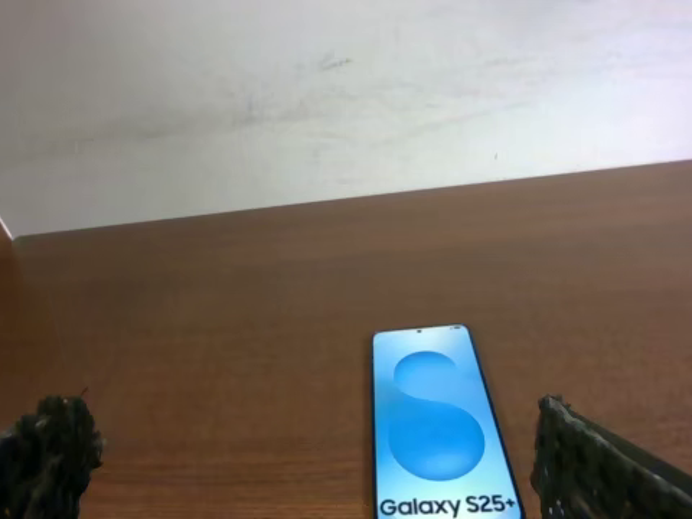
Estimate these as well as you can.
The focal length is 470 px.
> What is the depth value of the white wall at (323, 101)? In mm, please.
564mm
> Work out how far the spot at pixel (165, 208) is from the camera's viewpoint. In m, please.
0.643m
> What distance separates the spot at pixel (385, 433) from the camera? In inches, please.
11.3in
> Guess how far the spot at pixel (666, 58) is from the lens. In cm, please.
52.9cm
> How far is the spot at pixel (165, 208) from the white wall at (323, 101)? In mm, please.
267mm
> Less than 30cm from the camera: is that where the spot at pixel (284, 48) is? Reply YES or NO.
NO
